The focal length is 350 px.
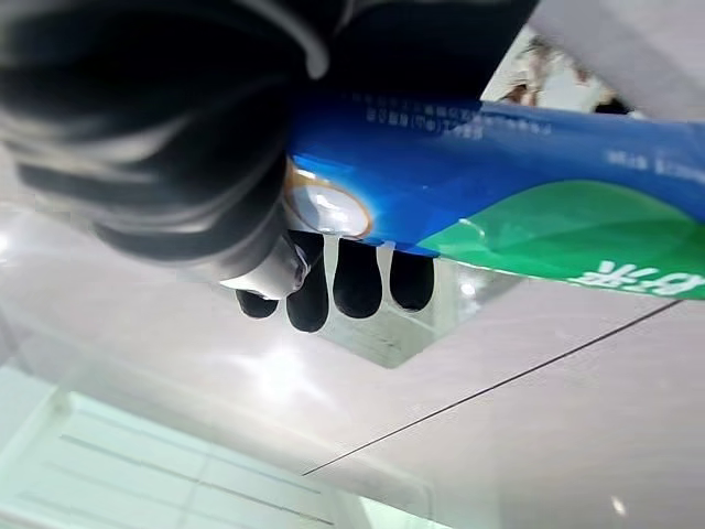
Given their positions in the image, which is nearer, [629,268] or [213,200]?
[213,200]

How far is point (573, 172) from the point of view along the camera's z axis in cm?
8.3

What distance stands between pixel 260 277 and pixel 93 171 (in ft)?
0.17

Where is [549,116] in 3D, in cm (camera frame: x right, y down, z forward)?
(5.7, -4.4, 9.2)

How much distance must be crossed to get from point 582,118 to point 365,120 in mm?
58

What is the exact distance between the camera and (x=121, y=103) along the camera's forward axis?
4.6cm

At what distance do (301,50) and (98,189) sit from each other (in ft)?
0.18

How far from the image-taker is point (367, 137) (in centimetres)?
8.7

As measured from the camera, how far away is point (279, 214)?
3.64 inches

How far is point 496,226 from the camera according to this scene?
0.09 m

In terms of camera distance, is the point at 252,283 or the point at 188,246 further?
the point at 252,283

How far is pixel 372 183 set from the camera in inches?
3.46

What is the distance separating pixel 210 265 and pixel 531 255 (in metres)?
0.08

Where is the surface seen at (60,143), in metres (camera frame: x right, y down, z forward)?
(-0.038, -0.019, 0.048)

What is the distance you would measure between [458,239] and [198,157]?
0.222 ft

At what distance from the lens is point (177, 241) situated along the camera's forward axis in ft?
0.23

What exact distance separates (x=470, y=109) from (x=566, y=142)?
0.02 meters

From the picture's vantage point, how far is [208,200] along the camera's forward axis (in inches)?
2.52

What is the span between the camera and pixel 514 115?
0.09m

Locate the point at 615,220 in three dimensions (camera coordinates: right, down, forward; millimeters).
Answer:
(68, -15, 84)

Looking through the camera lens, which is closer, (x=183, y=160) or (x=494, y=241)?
(x=183, y=160)
